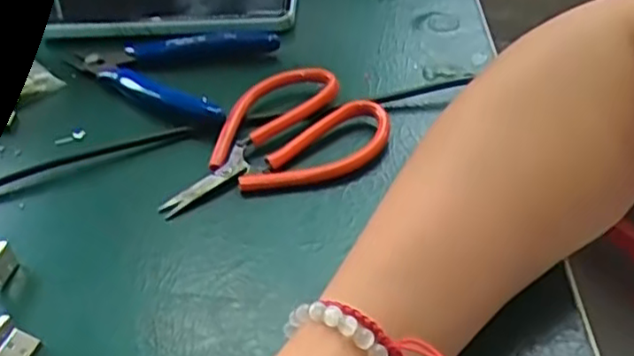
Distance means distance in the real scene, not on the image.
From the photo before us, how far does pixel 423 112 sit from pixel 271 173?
0.090 metres

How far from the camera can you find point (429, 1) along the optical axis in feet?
1.380

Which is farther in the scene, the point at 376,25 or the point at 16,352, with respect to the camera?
the point at 376,25

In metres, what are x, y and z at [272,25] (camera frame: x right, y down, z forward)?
(-0.028, -0.094, 0.413)

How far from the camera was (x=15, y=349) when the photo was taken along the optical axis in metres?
0.241

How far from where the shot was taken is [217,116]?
343 mm

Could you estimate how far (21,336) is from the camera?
244 millimetres

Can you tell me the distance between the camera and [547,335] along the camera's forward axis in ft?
0.793

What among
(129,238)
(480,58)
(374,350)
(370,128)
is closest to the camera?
(374,350)

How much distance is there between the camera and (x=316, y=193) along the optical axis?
308 millimetres

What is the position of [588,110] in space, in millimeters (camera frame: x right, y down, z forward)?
(101, -25, 250)

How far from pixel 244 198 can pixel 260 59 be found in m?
0.119

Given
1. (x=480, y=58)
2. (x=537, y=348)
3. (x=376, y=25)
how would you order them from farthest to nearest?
(x=376, y=25), (x=480, y=58), (x=537, y=348)

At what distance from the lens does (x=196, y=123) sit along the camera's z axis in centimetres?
34.8

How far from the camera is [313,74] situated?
13.89 inches

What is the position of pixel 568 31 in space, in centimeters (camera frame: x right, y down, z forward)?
(9.7, -5.7, 26.0)

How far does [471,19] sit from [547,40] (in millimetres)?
164

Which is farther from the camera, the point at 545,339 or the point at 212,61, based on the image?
the point at 212,61

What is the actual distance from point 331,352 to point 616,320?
1068 mm

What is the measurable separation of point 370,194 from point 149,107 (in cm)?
13.7

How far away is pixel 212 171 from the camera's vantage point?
31.9 cm

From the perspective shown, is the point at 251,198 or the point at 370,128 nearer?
the point at 251,198
